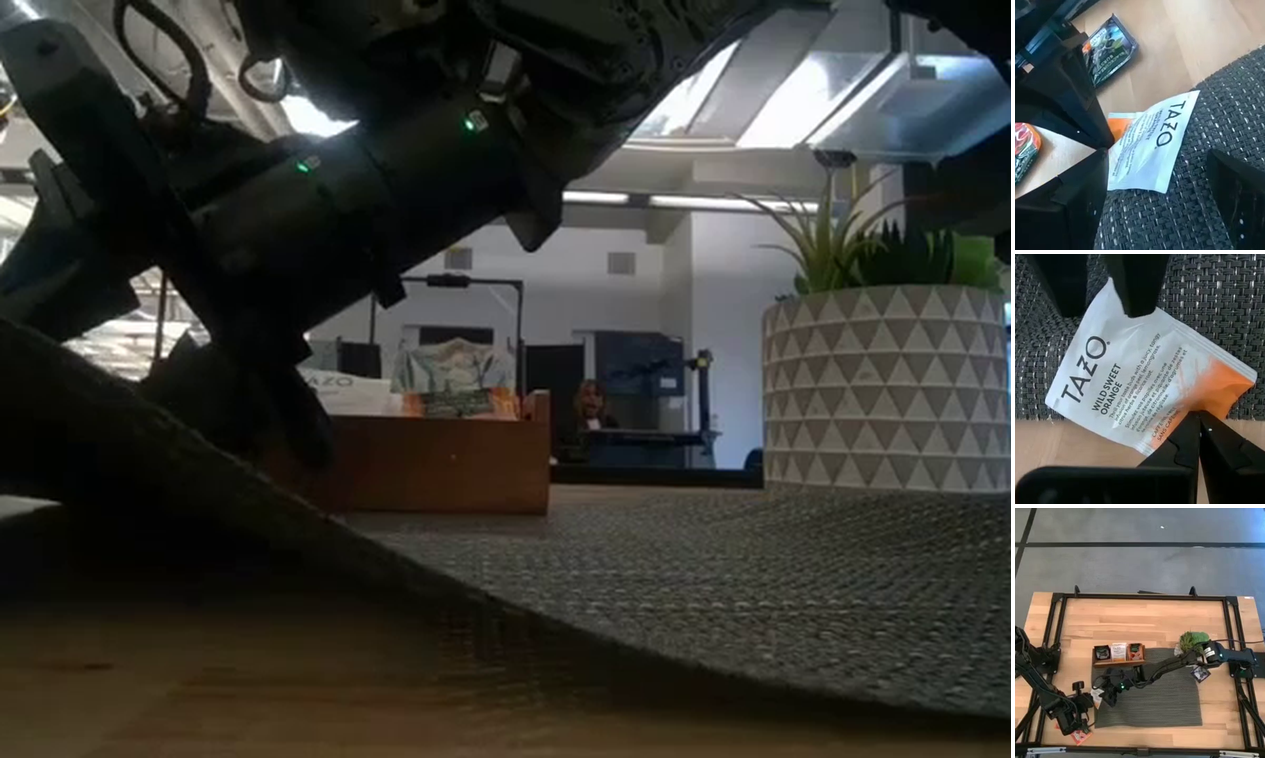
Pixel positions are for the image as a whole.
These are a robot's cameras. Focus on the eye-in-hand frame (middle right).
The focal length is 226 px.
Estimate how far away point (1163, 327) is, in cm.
10.8
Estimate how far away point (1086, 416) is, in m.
0.115
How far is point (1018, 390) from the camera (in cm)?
12.8
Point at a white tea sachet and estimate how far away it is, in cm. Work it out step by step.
Position in the image: (1133, 372)
Endpoints: (1111, 440), (1184, 324)
Apparent span = sqrt((1184 - 1111)^2 + (440 - 324)^2) = 137 px
Physical span: about 7.0 cm
Depth = focal length * physical span / apparent span = 226 * 7.0 / 137 = 11.5 cm
